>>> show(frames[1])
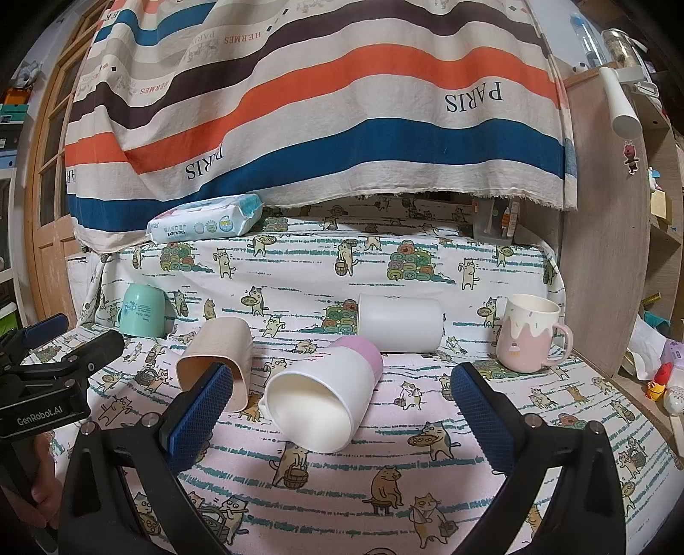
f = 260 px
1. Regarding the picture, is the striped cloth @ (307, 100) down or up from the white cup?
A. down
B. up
B. up
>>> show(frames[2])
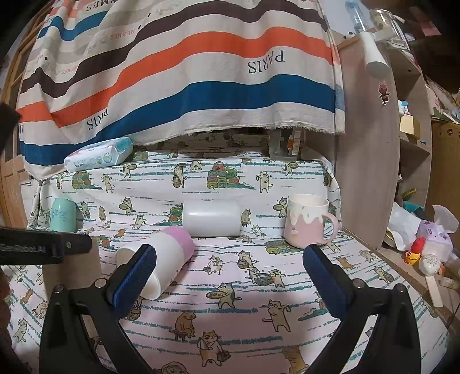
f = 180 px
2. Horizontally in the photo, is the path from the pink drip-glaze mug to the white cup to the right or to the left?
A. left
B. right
A. left
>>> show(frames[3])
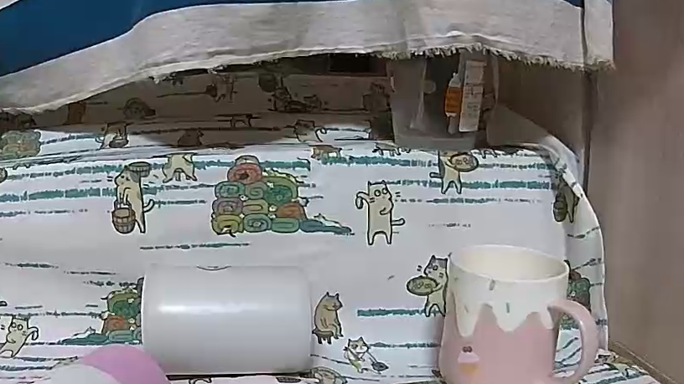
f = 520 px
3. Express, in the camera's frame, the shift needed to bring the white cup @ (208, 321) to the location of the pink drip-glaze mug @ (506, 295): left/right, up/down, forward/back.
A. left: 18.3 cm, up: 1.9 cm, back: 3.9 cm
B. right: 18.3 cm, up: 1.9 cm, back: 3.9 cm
B. right: 18.3 cm, up: 1.9 cm, back: 3.9 cm
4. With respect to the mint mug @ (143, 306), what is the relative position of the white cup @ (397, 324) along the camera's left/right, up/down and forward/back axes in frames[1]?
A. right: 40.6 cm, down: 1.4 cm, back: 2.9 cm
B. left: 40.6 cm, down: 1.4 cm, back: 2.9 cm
A. right: 40.6 cm, down: 1.4 cm, back: 2.9 cm
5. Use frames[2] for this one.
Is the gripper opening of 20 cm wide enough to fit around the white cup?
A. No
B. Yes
B. Yes
